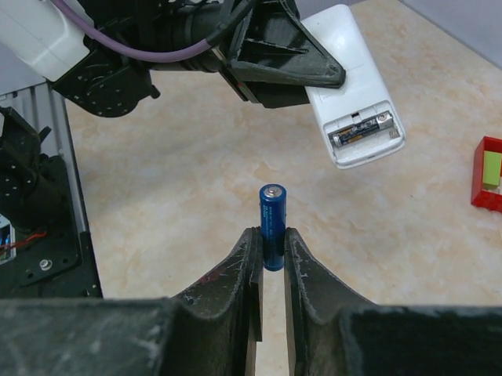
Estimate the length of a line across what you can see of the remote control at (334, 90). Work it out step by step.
True size ≈ 5.3 cm
Endpoints: (310, 100), (380, 72)
Size in the image = √((380 - 310)² + (100 - 72)²) = 75 px
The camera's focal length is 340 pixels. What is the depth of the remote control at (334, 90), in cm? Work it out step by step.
Distance from the camera = focal length × true size / size in the image = 340 × 5.3 / 75 = 24.0 cm
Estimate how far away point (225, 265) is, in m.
0.10
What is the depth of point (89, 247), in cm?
42.7
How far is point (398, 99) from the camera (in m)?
0.56
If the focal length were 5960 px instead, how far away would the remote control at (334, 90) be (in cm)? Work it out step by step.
Distance from the camera = focal length × true size / size in the image = 5960 × 5.3 / 75 = 421.2 cm
